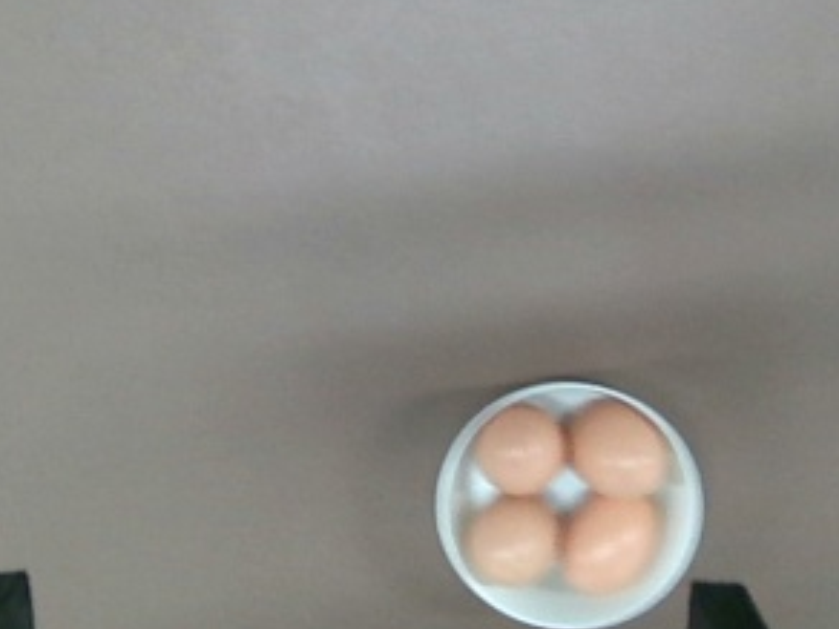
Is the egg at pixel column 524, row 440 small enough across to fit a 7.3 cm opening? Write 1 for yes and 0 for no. 1
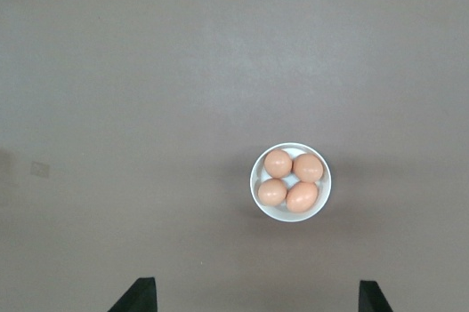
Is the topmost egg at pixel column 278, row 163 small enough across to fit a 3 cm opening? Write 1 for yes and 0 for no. 0
